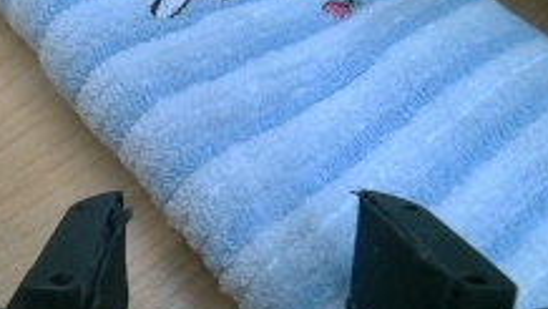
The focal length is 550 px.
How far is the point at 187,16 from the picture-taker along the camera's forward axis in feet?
0.47

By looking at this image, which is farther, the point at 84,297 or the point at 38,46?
the point at 38,46

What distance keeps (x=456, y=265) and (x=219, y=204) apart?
5.6cm

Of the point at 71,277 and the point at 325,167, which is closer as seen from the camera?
the point at 71,277

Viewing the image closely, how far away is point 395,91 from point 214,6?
0.172 feet

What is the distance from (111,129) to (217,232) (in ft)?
0.12

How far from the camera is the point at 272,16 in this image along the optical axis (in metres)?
0.15

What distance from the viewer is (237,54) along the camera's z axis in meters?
0.14

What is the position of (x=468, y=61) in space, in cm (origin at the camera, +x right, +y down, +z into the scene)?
(5.1, -2.4, 15.8)

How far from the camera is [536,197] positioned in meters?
0.14

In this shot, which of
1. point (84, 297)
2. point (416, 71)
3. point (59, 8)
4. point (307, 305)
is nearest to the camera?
point (84, 297)

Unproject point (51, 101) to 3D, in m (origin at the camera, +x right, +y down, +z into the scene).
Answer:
(-0.060, -0.015, 0.143)

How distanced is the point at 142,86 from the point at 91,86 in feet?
0.04

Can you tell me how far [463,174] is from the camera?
14.2cm

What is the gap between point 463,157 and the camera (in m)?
0.14

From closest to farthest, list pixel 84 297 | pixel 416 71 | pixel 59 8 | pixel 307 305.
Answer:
pixel 84 297
pixel 307 305
pixel 59 8
pixel 416 71

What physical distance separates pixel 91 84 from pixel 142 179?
27 millimetres

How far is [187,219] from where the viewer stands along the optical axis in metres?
0.12

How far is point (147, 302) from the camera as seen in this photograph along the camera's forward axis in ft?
0.39

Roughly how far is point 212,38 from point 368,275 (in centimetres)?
7.7

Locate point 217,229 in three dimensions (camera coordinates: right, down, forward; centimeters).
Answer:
(-1.2, 1.6, 11.7)

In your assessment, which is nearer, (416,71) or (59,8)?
(59,8)

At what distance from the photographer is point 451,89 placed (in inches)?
6.01
